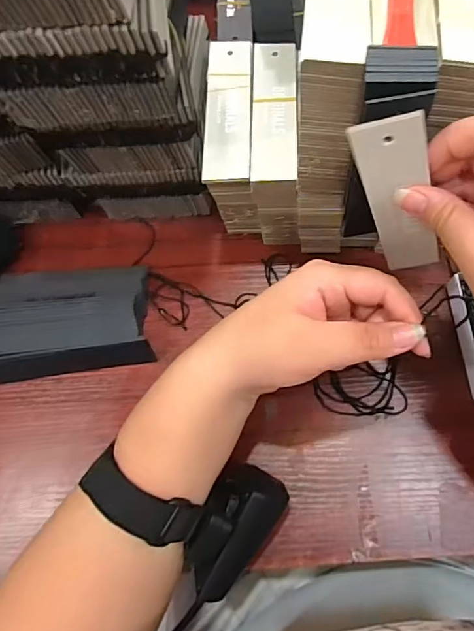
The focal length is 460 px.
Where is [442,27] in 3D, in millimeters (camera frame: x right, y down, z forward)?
(99, -140, 193)

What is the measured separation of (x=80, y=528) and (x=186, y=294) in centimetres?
18.1

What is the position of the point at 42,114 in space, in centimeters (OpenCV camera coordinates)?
(-11.3, -12.3, 28.6)

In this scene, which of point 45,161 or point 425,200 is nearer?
point 425,200

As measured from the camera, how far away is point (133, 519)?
281mm

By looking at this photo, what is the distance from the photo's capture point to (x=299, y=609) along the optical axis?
0.387m

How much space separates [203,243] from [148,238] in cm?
4.8

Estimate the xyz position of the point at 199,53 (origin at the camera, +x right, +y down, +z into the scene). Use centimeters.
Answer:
(-2.9, -21.1, 35.1)

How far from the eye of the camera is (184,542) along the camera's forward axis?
0.302 m

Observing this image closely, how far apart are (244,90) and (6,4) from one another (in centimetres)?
16.1

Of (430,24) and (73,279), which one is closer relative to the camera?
(430,24)

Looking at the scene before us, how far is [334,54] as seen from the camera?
0.196 m

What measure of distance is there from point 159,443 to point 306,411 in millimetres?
127

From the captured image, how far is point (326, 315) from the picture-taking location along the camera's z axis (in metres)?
0.254

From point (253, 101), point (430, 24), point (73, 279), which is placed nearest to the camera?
point (430, 24)

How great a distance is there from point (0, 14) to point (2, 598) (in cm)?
29.6

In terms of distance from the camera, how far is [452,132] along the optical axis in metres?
0.183

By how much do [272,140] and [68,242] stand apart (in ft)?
0.680

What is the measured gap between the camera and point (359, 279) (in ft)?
0.796

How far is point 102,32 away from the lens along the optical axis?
0.224 metres

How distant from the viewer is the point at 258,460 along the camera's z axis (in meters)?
0.351

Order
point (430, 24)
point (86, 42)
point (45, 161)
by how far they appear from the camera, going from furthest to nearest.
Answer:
point (45, 161)
point (86, 42)
point (430, 24)

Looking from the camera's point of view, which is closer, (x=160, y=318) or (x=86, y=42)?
(x=86, y=42)
